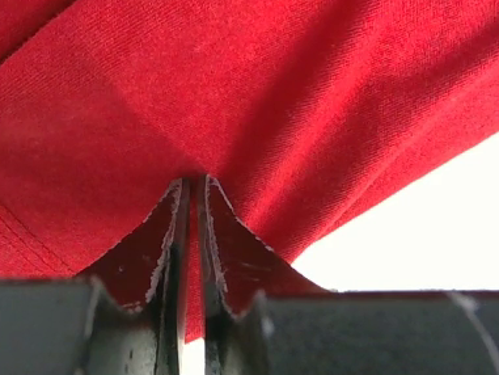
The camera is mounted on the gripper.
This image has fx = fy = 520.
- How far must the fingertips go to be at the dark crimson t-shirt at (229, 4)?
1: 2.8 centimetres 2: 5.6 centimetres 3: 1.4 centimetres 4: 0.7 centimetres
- 2
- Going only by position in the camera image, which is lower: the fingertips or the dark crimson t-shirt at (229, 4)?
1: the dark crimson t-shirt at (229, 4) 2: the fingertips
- 2
